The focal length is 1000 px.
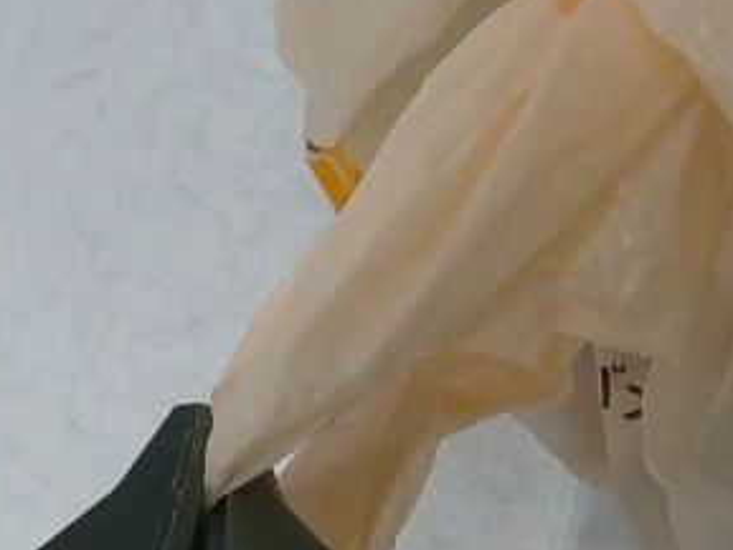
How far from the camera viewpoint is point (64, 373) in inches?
14.53

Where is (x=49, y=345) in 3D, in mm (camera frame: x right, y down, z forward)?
(-123, 27, 376)

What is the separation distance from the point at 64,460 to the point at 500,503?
166 mm

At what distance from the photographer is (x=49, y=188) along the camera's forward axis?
0.396m

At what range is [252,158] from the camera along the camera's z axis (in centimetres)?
35.7

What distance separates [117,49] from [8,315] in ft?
0.381

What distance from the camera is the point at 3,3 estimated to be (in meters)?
0.435

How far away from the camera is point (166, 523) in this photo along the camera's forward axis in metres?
0.097

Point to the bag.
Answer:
[635,135]

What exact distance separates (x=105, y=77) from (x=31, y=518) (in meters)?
0.176

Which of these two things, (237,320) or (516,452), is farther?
(237,320)

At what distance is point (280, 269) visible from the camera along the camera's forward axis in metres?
0.341

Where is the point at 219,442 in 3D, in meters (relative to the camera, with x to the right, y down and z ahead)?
(-0.018, 0.021, 0.123)

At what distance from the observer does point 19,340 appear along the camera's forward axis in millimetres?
382

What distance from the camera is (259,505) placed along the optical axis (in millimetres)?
104

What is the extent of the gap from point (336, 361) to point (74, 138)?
30.0 centimetres

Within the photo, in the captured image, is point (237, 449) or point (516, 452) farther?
point (516, 452)
